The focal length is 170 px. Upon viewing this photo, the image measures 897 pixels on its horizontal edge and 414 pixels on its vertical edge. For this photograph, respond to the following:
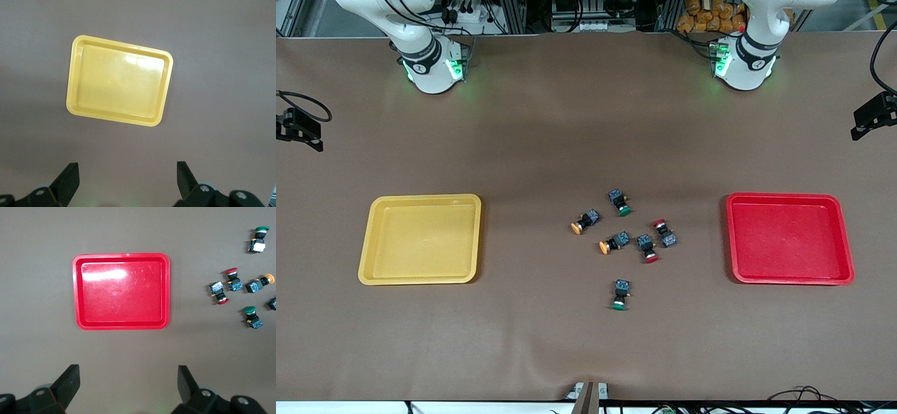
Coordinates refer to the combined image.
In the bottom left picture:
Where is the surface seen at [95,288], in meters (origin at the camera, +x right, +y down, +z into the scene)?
(-0.159, -0.086, 0.606)

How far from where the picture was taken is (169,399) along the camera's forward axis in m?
0.68

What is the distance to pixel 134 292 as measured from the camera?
60.9cm

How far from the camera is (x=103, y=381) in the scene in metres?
0.67

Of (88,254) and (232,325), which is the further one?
(232,325)

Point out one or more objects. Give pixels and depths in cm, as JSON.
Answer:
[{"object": "red tray", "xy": [121, 291], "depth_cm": 60.8}]

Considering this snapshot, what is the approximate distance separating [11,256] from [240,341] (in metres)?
0.90

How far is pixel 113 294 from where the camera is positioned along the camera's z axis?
61.0 cm

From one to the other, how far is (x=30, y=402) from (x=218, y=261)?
649mm

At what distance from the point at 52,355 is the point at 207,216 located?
0.76m

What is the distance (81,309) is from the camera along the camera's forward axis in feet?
1.99

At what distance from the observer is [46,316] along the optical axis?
62.5 centimetres

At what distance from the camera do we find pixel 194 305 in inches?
24.36

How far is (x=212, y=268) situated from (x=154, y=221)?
0.26 meters

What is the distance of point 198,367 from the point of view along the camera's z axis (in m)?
0.66

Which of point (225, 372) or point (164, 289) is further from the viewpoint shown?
point (225, 372)

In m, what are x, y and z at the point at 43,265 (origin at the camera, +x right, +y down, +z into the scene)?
(-0.344, -0.168, 0.594)

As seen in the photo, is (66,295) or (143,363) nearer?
(66,295)
